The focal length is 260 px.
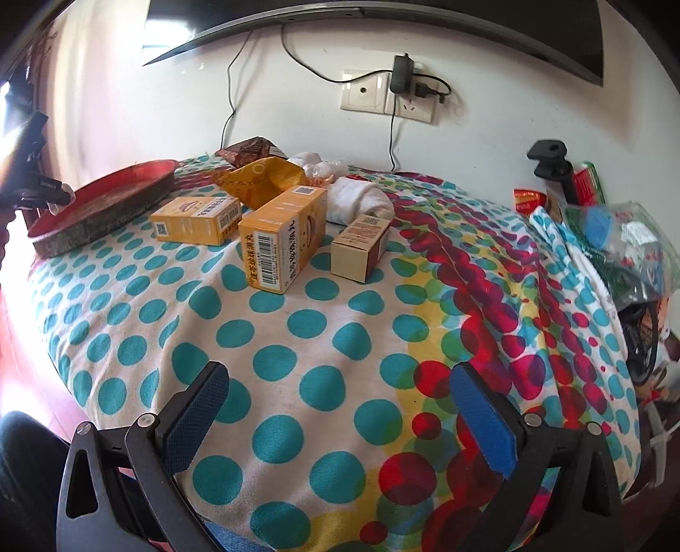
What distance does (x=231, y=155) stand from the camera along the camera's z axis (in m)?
0.376

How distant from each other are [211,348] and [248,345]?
0.023 meters

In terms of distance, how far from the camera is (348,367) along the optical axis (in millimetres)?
135

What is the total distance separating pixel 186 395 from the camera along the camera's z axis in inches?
2.97

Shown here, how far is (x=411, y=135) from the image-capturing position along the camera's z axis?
16.00 inches

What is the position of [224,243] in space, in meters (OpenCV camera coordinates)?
(-0.106, -0.041, 0.223)

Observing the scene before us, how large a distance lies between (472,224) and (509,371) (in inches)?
9.49

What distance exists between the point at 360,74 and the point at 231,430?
0.523m

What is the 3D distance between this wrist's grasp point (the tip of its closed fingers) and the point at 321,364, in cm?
1.2

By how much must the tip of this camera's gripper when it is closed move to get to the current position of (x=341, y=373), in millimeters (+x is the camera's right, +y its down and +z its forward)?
(0, 8, 2)

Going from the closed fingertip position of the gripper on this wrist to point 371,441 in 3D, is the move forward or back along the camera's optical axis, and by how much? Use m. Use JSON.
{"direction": "back", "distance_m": 0.025}

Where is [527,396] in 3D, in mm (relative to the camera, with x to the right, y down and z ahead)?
(113, 65, 117)

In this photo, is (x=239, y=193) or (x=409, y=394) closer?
(x=409, y=394)

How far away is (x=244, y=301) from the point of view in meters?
0.170

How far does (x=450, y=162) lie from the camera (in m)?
0.412

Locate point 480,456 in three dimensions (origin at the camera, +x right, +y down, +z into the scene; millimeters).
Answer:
(70, 83, 95)

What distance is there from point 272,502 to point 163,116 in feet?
2.826

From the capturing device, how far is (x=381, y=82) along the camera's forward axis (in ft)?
1.151

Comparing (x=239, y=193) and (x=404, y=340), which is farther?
(x=239, y=193)

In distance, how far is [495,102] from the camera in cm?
31.0

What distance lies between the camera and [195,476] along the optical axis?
80 mm

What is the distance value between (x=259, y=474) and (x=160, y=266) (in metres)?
0.189

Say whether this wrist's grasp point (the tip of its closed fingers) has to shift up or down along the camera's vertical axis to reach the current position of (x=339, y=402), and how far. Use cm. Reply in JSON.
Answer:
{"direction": "down", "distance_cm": 1.9}

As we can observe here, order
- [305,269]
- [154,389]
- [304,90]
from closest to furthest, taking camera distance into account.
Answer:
[154,389] < [305,269] < [304,90]

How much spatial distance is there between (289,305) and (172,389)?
0.302 ft

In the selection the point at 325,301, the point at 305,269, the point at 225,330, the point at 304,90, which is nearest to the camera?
the point at 225,330

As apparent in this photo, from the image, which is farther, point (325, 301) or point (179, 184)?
point (179, 184)
